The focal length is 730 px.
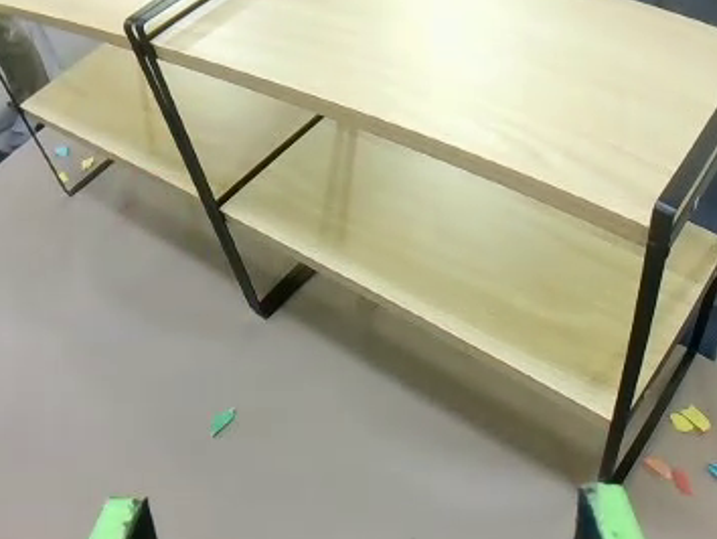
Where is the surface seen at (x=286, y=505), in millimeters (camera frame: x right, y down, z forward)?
(-64, 211, 632)

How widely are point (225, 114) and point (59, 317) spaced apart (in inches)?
12.63

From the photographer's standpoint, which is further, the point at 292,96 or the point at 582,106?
the point at 292,96

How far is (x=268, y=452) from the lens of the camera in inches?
26.45

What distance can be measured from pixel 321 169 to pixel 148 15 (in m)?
0.22

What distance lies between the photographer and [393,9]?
0.49 meters

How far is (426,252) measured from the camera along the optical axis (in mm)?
589

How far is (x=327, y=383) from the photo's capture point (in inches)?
28.01

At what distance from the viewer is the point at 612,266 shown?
1.801 ft

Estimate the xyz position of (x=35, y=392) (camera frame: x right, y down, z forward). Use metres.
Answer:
(-0.366, 0.135, 0.767)

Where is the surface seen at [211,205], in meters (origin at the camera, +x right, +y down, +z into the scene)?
(-0.133, -0.059, 0.659)

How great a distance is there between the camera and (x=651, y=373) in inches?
18.59

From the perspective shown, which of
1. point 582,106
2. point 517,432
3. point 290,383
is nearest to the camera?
point 582,106

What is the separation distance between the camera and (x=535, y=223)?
591mm

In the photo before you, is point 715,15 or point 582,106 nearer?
point 582,106

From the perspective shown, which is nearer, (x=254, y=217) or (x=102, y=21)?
(x=102, y=21)

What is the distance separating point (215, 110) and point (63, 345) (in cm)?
32.3

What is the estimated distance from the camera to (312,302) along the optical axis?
783mm

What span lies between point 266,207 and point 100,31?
216 millimetres

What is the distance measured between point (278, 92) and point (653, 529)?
45.6 centimetres

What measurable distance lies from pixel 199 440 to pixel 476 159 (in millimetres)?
439

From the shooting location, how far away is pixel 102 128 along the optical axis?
79.6cm

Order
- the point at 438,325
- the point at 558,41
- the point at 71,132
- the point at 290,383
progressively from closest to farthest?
the point at 558,41 < the point at 438,325 < the point at 290,383 < the point at 71,132
